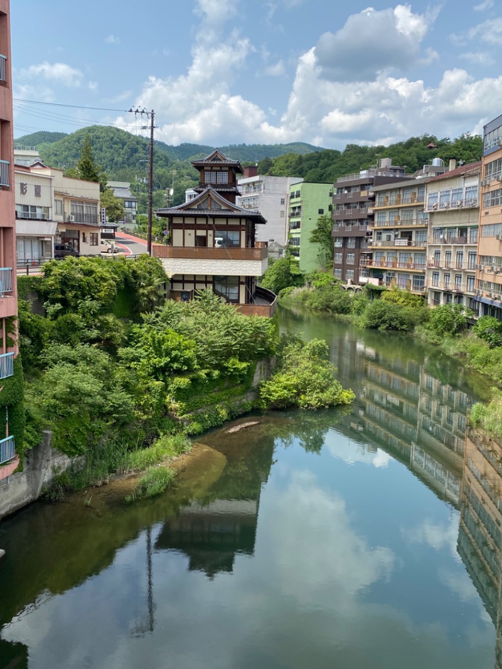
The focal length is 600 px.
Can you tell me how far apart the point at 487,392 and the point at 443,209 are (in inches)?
909

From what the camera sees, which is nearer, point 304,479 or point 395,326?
point 304,479

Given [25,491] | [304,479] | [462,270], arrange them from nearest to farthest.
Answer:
1. [25,491]
2. [304,479]
3. [462,270]

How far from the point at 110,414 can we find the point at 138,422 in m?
1.96

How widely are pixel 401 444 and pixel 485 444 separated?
362 cm

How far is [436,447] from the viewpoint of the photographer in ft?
88.0

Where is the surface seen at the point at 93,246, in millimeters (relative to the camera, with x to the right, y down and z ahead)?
(-11772, -6603, 44656)

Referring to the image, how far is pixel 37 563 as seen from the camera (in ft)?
53.5

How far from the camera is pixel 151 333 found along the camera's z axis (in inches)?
1040

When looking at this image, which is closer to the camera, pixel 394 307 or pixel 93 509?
pixel 93 509

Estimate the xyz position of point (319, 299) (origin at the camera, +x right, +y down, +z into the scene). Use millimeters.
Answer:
(7901, -4077, 68562)

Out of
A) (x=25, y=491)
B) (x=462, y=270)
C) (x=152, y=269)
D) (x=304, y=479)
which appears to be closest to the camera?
(x=25, y=491)

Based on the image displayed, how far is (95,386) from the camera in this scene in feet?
66.0

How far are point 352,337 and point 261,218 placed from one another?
17935mm

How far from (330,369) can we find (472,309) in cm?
2037

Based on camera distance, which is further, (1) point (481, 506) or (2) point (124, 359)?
(2) point (124, 359)

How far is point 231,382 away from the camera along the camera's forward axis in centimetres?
2830

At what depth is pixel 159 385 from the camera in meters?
24.2

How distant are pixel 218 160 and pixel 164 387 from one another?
1999cm

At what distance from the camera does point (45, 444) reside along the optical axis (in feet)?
61.0

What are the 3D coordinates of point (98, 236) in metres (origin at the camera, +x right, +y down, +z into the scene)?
(-11.76, -7.56, 45.91)

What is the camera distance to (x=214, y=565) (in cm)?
1698

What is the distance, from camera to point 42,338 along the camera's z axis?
2298cm
